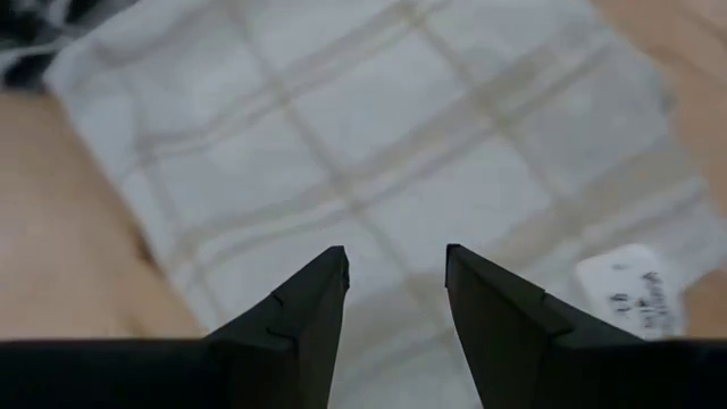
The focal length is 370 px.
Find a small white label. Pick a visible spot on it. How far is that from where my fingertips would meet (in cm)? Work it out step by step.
Where the fingertips would meet: at (398, 268), depth ~ 10.9 cm
Small white label: at (624, 285), depth ~ 17.1 cm
Ahead = object depth - fingertip depth = 17.1 - 10.9 = 6.2 cm
Right of the fingertips ~ 11.2 cm
Down from the fingertips ~ 1.9 cm
Total distance = sqrt(ahead**2 + right**2 + down**2) = sqrt(6.2**2 + 11.2**2 + 1.9**2) = 12.9 cm
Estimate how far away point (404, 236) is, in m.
0.189
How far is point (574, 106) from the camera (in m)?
0.192
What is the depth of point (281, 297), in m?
0.073
